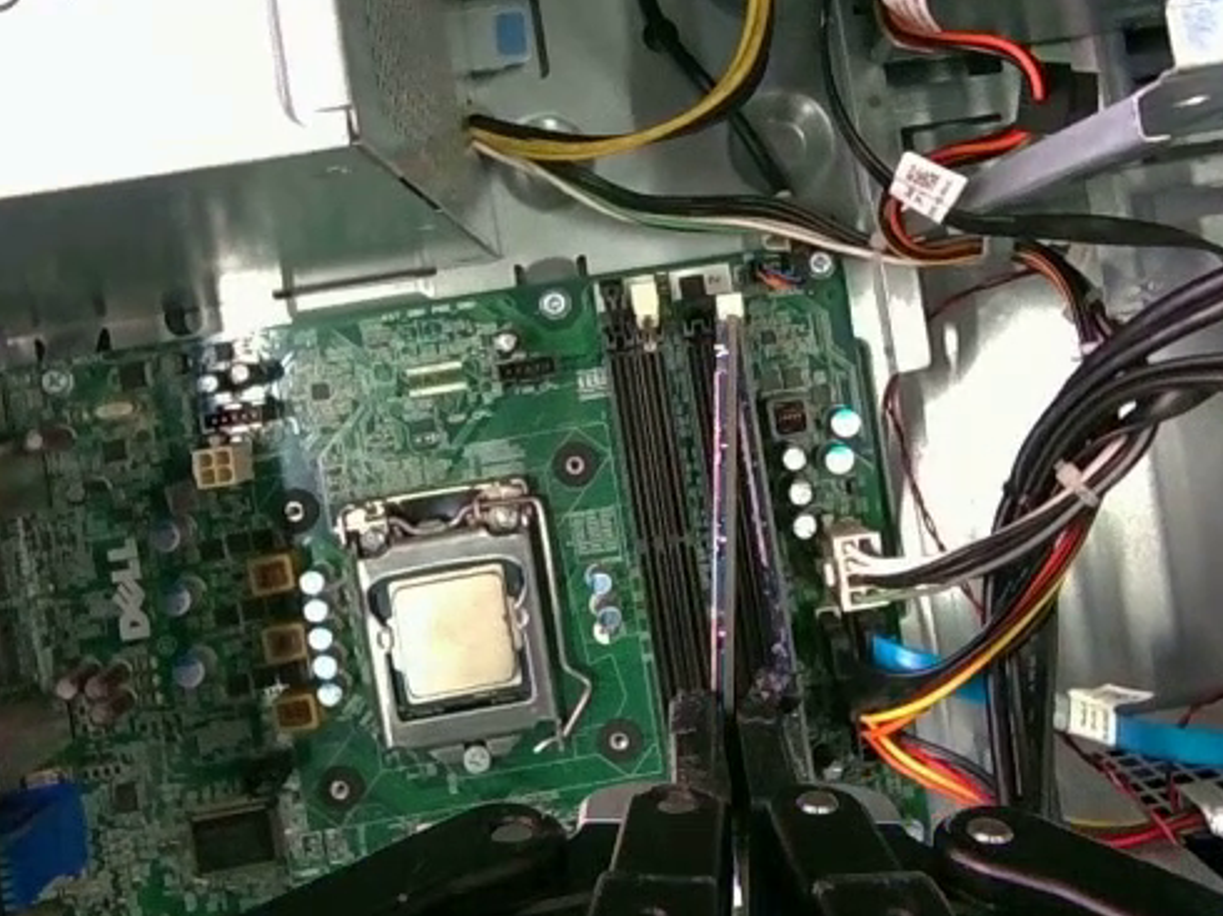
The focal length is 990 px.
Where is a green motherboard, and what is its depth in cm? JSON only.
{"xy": [180, 597], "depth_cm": 25.6}
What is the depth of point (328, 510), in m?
0.26
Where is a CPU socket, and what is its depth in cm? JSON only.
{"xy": [453, 560], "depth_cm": 25.8}
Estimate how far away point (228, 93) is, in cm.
12.3
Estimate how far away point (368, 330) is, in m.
0.26
